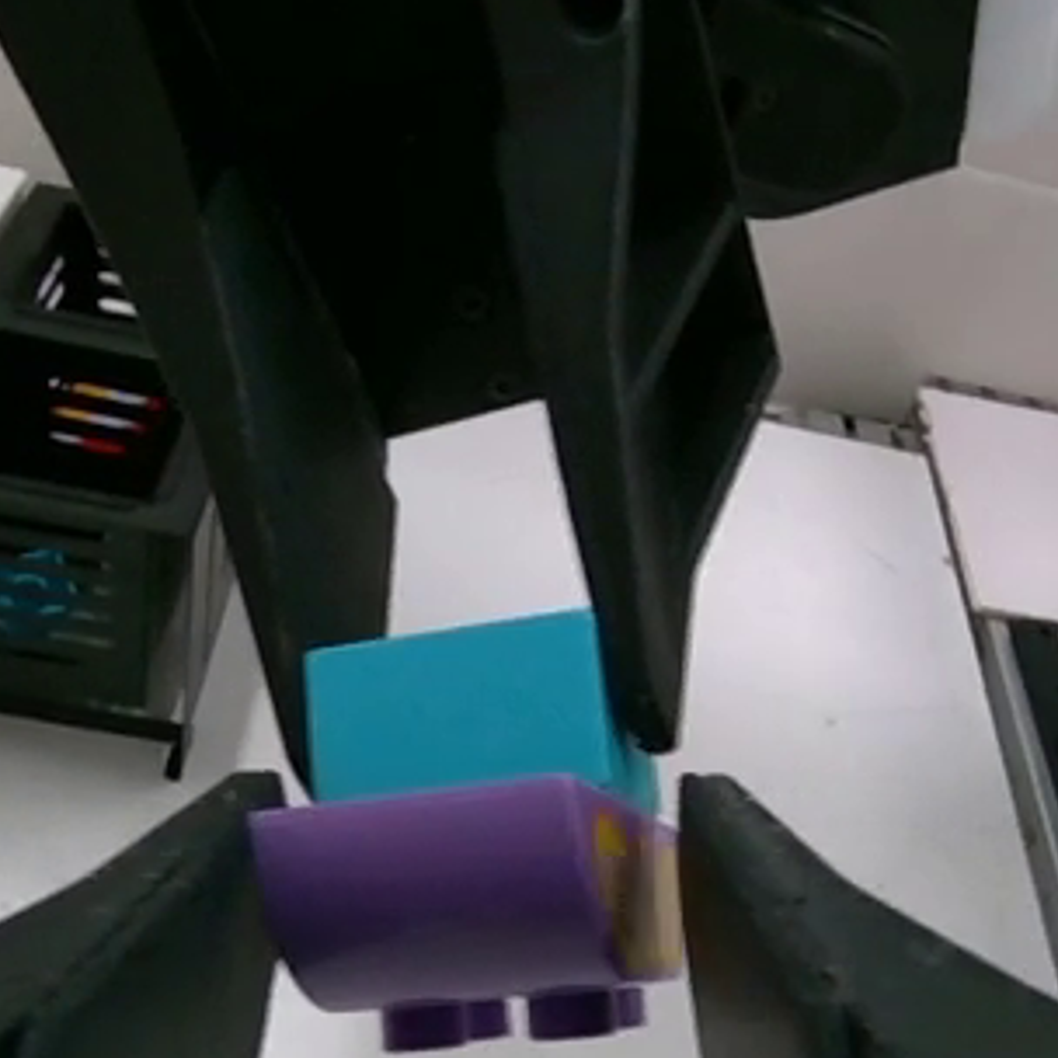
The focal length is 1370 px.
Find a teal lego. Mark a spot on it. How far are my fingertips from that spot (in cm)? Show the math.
Where the fingertips would meet: at (471, 801), depth ≈ 14.9 cm
Teal lego: at (502, 701), depth ≈ 14.1 cm
Ahead = object depth - fingertip depth = 14.1 - 14.9 = -0.8 cm
Right of the fingertips ≈ 0.4 cm
Down from the fingertips ≈ -1.1 cm
Straight-line distance = √(ahead² + right² + down²) = √((-0.8)² + 0.4² + (-1.1)²) = 1.4 cm
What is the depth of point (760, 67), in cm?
24.2
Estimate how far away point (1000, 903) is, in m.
0.574
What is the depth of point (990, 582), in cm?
71.3
